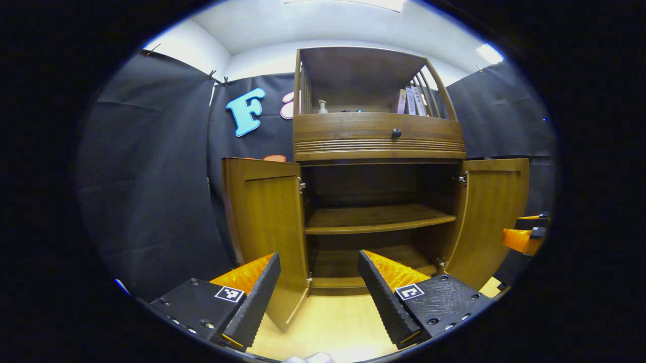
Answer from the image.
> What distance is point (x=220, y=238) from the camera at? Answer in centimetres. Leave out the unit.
73.5
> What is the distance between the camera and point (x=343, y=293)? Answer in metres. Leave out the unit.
0.504
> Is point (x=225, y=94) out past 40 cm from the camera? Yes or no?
Yes.
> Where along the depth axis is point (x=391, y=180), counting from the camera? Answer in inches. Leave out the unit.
28.1
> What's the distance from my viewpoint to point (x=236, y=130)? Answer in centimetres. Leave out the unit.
79.2
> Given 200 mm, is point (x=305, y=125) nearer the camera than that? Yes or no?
No.
